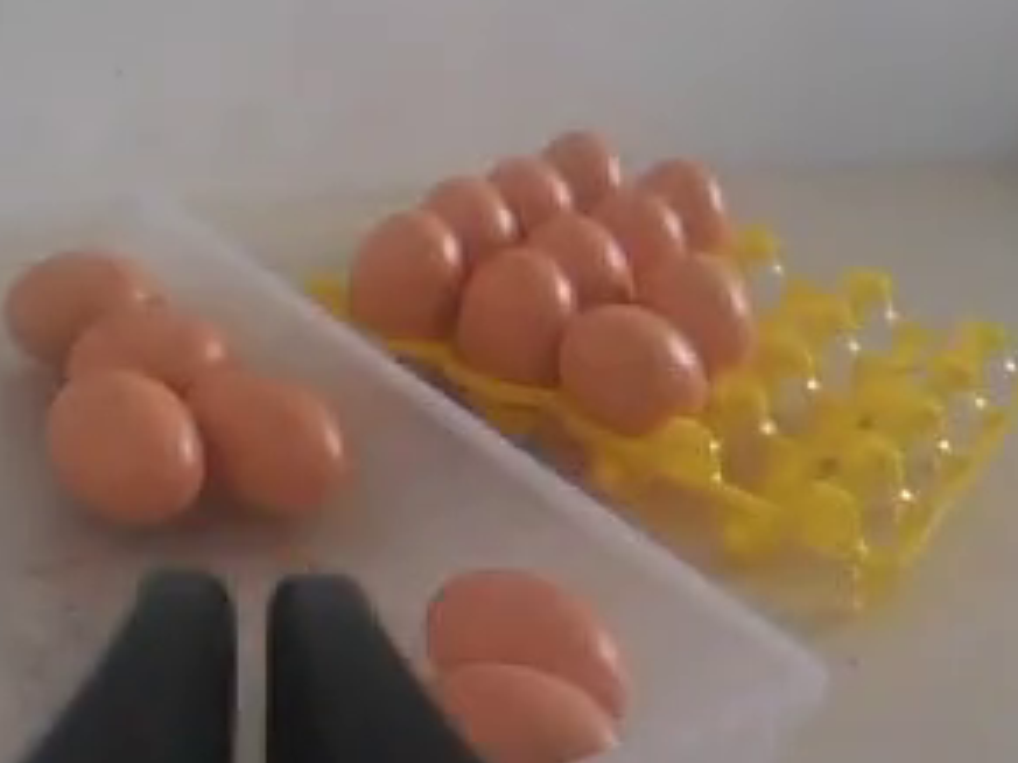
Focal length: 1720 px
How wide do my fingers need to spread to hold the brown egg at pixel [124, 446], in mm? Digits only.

53

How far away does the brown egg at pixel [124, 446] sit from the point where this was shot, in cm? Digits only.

51.3

